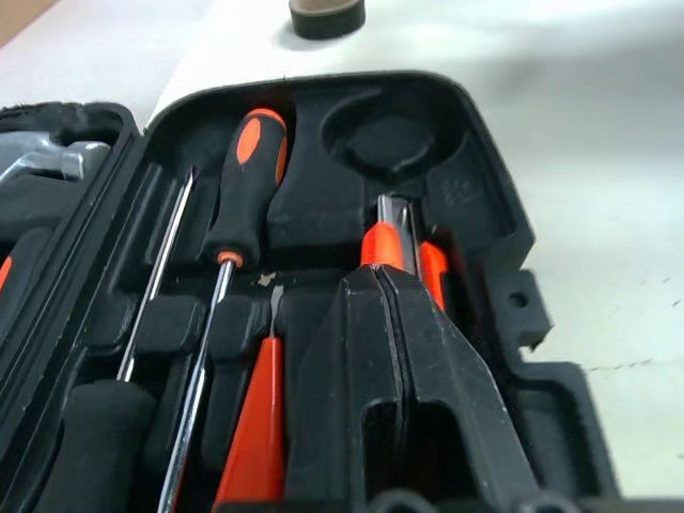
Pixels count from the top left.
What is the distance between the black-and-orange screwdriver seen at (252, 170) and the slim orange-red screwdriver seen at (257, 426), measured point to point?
9.7 cm
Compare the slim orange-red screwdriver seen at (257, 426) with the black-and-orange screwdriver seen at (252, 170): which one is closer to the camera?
The slim orange-red screwdriver
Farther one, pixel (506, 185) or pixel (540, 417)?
Pixel (506, 185)
